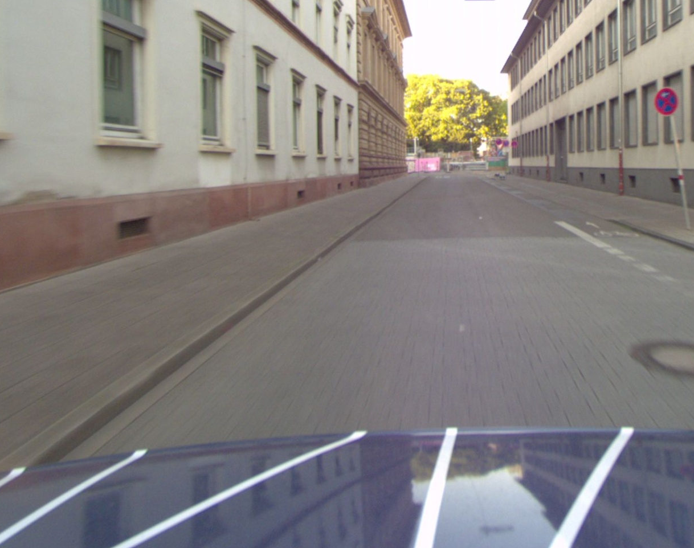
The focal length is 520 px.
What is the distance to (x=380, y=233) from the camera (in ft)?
40.7

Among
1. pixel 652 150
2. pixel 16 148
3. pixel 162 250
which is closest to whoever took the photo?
pixel 16 148

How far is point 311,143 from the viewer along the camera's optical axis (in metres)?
18.3

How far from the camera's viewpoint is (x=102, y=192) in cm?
806

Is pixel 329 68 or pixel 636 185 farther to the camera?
pixel 329 68

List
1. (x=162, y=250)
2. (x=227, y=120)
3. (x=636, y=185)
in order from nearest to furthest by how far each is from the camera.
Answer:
(x=162, y=250)
(x=227, y=120)
(x=636, y=185)

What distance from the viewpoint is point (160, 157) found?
934 cm

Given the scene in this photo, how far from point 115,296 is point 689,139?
1365cm

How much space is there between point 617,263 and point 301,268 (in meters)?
5.05

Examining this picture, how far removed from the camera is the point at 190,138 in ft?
33.5

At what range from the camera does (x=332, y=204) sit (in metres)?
19.0

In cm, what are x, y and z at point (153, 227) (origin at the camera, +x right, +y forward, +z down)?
(-304, 937, -86)

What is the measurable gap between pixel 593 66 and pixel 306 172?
1388cm

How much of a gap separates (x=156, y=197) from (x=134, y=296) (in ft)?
9.71

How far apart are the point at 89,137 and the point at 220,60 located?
184 inches

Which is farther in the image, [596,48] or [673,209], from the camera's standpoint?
[596,48]

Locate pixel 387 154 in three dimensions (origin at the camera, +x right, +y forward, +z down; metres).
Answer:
(3.25, 39.11, -9.14)

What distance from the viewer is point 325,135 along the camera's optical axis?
20460 mm

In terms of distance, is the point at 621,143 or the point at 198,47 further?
the point at 621,143

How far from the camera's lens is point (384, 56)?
3669 cm

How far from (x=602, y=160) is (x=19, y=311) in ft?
67.7

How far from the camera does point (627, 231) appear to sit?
11.0 m

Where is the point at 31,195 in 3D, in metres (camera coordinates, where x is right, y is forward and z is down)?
(-3.55, 6.83, -1.00)
